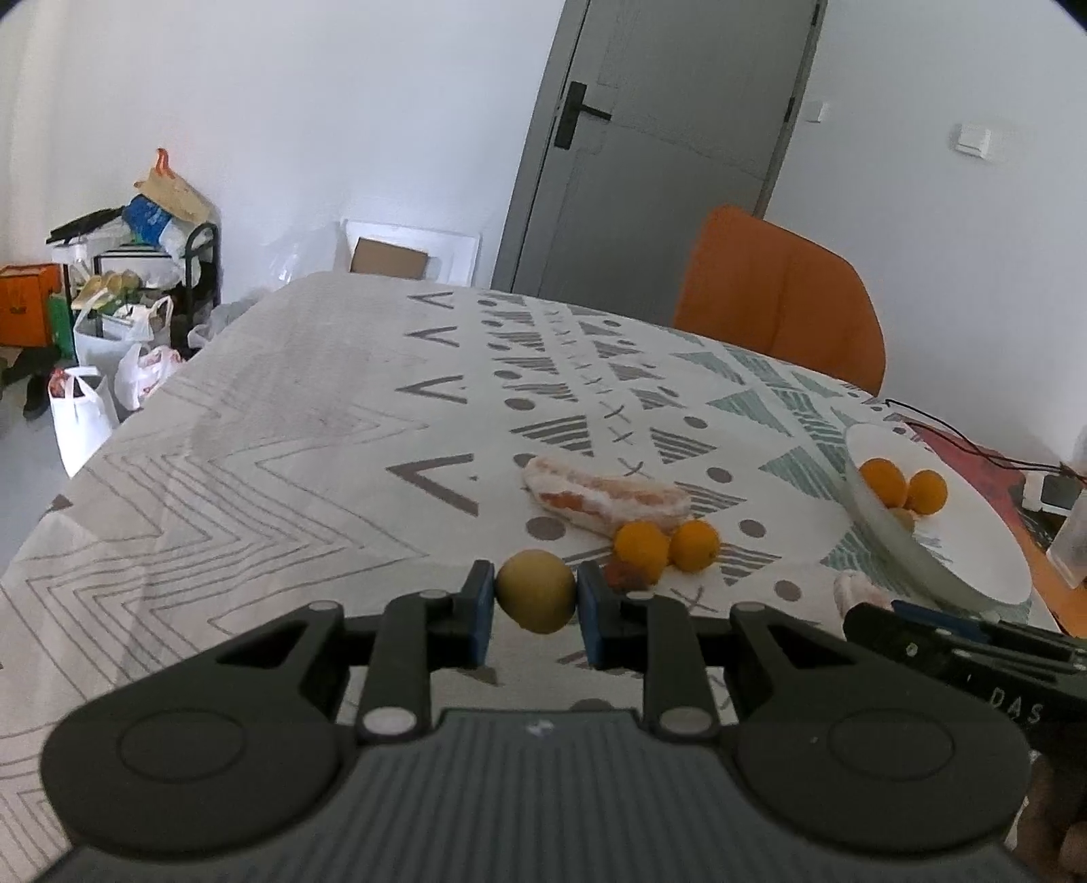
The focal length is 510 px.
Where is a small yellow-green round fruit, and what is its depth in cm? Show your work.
Position in the image: (534, 583)
Edge pixels: (507, 560), (568, 621)
Size in pixels = sqrt((568 - 507)**2 + (621 - 560)**2) = 86 px
Real size ~ 2.4 cm
Depth = focal length * real size / size in pixels = 510 * 2.4 / 86 = 14.2 cm
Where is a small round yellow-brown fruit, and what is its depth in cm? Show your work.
Position in the image: (696, 544)
Edge pixels: (675, 565), (713, 527)
Size in pixels = sqrt((713 - 675)**2 + (565 - 527)**2) = 54 px
Real size ~ 2.5 cm
Depth = focal length * real size / size in pixels = 510 * 2.5 / 54 = 23.6 cm
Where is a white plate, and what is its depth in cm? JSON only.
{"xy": [964, 556], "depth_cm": 29.4}
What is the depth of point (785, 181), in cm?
144.3
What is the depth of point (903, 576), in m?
0.265
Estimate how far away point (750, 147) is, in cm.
142.9
